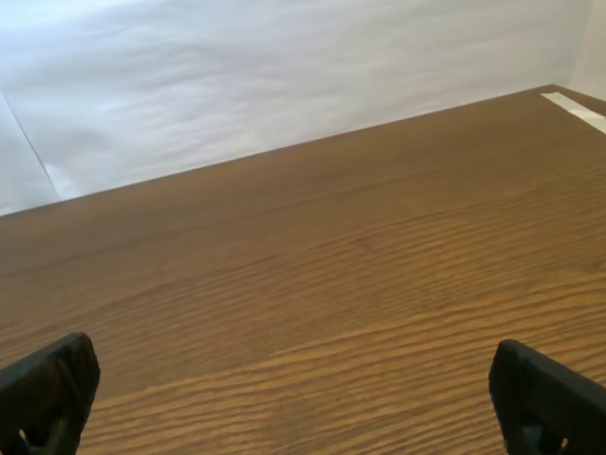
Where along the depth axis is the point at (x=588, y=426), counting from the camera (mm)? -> It's 67 millimeters away.
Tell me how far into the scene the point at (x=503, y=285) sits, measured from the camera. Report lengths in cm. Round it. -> Close to 33 centimeters.
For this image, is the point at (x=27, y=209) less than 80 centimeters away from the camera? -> yep
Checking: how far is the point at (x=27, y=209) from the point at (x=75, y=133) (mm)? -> They're about 138 millimeters apart.
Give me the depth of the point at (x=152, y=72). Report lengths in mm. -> About 532 millimeters.
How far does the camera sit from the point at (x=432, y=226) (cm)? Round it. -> The point at (x=432, y=226) sits about 41 centimeters away.
